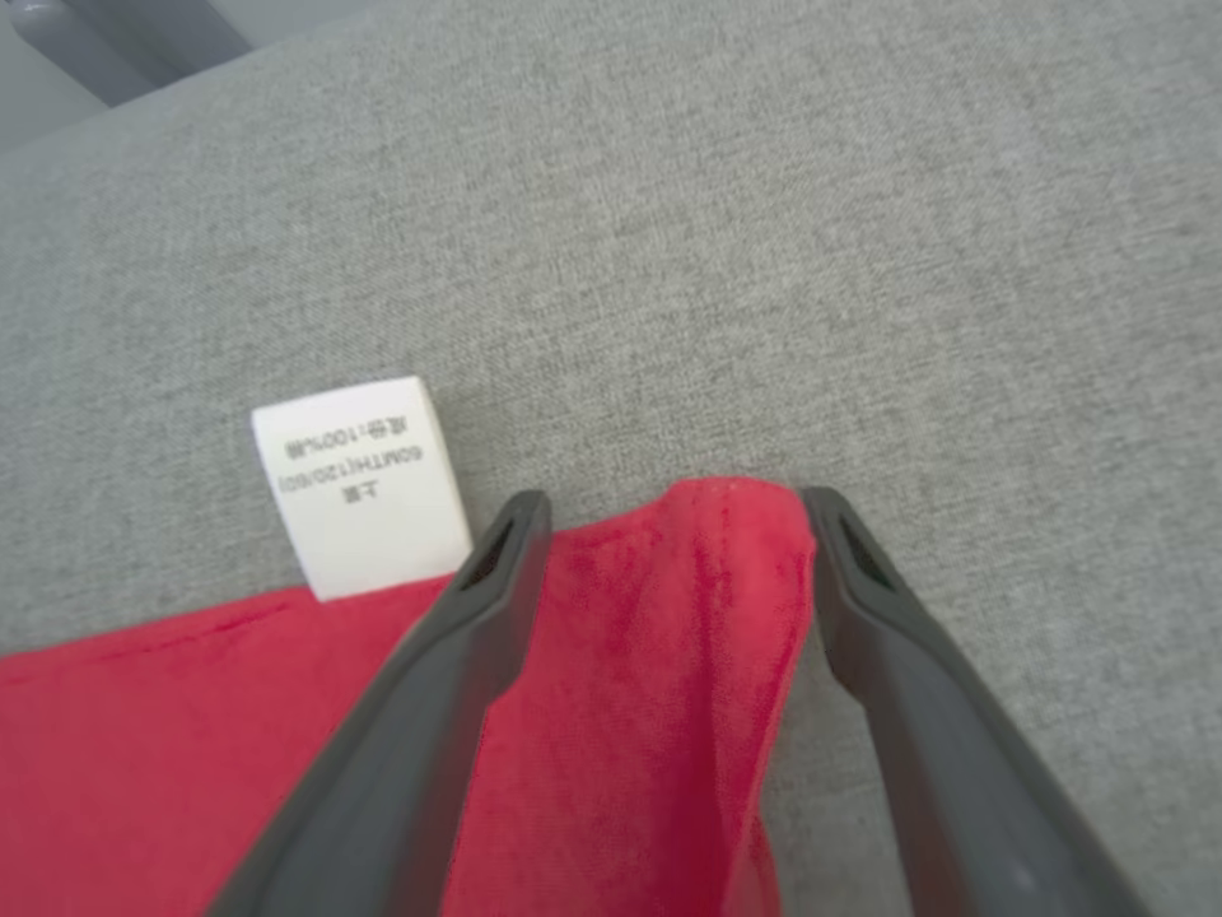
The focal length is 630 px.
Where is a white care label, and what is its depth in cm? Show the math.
Location: (353, 450)
Endpoints: (279, 509), (449, 466)
Size in pixels = sqrt((449 - 279)^2 + (509 - 466)^2) = 175 px
Physical size ≈ 2.6 cm
Distance = focal length * physical size / size in pixels = 630 * 2.6 / 175 = 9.4 cm
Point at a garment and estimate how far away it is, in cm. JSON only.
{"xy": [65, 778], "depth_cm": 10.2}
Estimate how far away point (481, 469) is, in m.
0.11
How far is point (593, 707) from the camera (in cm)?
9.6
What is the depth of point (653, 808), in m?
0.09
